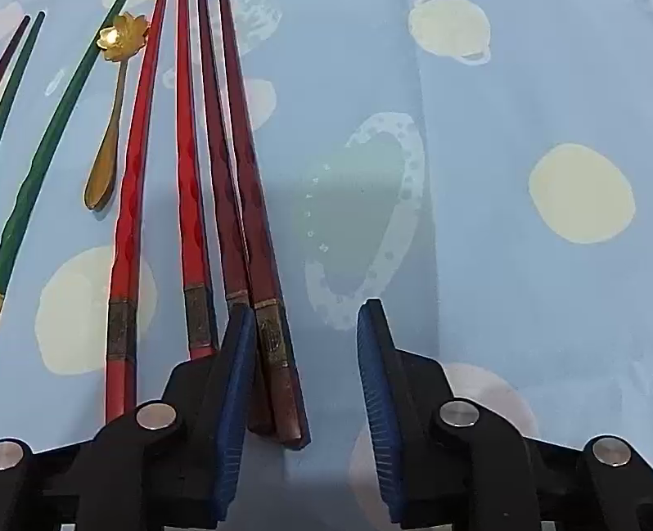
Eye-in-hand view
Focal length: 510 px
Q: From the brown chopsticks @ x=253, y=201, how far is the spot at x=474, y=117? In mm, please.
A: Approx. 79 millimetres
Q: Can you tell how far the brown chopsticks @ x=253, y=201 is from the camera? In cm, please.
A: Approx. 15.8 centimetres
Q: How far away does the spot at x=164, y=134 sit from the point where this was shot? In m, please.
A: Approx. 0.183 metres
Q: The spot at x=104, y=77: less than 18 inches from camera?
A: Yep
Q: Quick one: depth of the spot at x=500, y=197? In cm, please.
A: Approx. 14.5 centimetres
